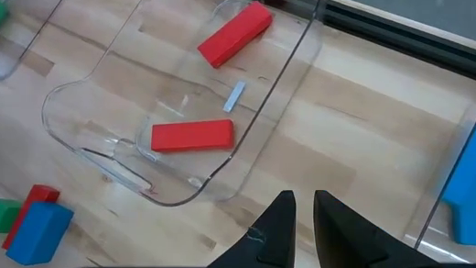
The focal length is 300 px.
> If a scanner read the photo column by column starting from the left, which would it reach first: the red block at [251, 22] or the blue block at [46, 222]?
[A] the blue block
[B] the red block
[A] the blue block
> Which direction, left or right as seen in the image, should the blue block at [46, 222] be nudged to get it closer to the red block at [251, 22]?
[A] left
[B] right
[B] right
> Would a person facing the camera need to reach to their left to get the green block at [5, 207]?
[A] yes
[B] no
[B] no
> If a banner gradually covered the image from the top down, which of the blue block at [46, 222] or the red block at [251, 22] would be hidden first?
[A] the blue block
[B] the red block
[B] the red block
